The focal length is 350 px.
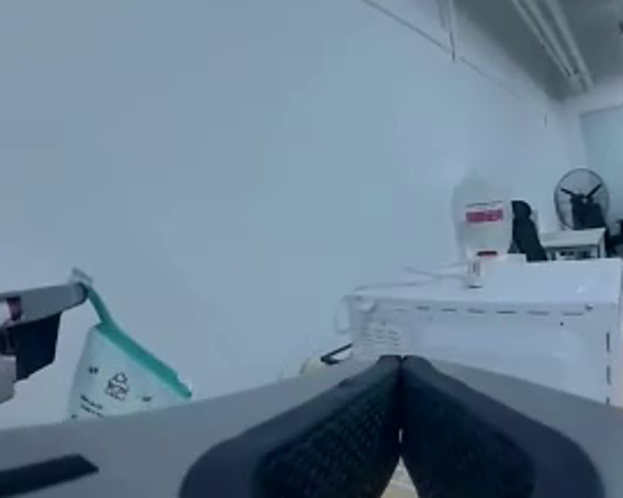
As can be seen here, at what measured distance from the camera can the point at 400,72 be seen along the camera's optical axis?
150.7cm

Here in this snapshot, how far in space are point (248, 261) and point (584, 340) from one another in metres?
0.852

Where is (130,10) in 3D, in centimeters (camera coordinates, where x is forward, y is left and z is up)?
(77.2, 51.0, 59.0)

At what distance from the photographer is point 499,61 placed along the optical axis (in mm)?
2459

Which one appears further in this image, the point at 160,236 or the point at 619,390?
the point at 160,236

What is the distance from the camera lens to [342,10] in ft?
4.138

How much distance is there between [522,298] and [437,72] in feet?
5.761

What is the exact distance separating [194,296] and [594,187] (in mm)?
4716

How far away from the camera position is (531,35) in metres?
3.168

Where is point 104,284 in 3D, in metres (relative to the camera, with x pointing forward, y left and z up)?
(0.785, 0.470, -0.091)

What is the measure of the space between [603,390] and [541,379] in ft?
0.270

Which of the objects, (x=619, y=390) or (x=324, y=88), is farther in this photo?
(x=324, y=88)

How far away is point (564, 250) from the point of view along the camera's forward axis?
7.892 feet

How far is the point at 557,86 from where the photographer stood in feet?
12.758

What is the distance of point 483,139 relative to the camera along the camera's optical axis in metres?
2.096

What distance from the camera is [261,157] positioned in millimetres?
1051

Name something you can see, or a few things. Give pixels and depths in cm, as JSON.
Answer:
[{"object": "pouch", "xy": [116, 381], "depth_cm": 40.2}]

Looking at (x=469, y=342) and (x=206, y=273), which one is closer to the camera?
(x=469, y=342)
